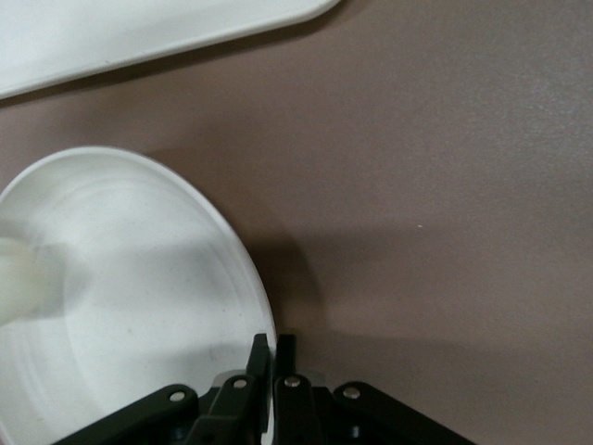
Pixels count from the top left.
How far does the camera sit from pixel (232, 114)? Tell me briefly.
Seen from the camera, pixel (232, 114) lies at a depth of 0.167 m.

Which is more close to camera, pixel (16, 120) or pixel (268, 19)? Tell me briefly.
Of pixel (16, 120) and pixel (268, 19), the shallower in depth is pixel (268, 19).

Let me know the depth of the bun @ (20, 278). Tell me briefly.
The camera is separated from the bun @ (20, 278) by 0.188 m.

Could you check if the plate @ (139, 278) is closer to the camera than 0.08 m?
no

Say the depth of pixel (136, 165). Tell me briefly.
The range from the camera to pixel (136, 165) is 0.168 m.

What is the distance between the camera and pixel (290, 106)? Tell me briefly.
In camera coordinates, pixel (290, 106) has a depth of 0.157 m.

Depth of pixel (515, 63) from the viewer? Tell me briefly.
Pixel (515, 63) is at a depth of 0.127 m.

